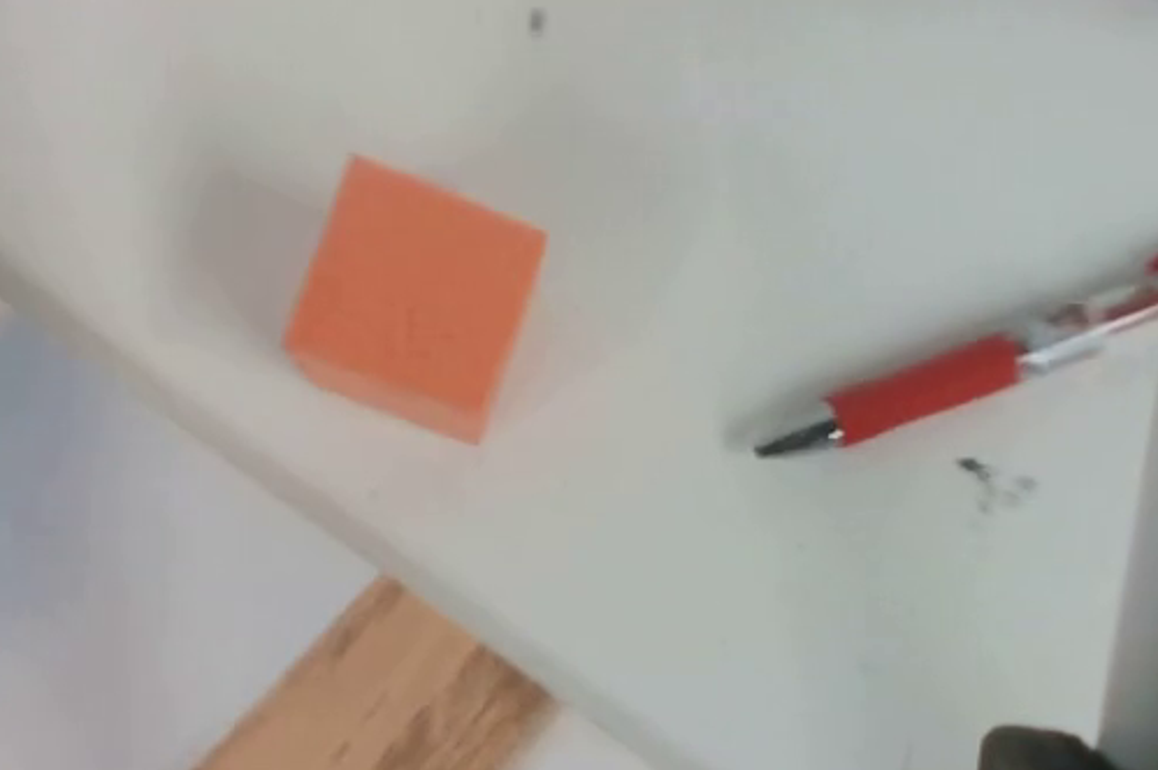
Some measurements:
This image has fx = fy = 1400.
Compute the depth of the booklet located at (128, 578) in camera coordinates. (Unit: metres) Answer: It's 0.258 m away.
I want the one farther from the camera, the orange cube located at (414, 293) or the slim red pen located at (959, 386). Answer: The farther one is the slim red pen.
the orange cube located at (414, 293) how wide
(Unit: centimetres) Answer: Just about 3.7 cm.
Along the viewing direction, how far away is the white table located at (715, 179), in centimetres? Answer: Approximately 27.9 cm.
